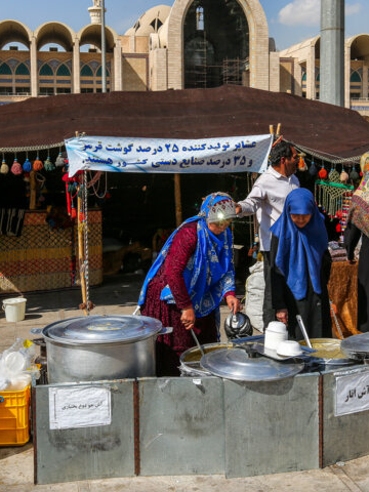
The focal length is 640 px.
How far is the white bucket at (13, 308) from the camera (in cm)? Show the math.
Opposite edges: (14, 297), (14, 322)
Physical size ≈ 25.6 cm
Apparent size = 322 - 297 = 25 px
Distance from the camera = focal length × physical size / apparent size = 640 × 25.6 / 25 = 655.4 cm
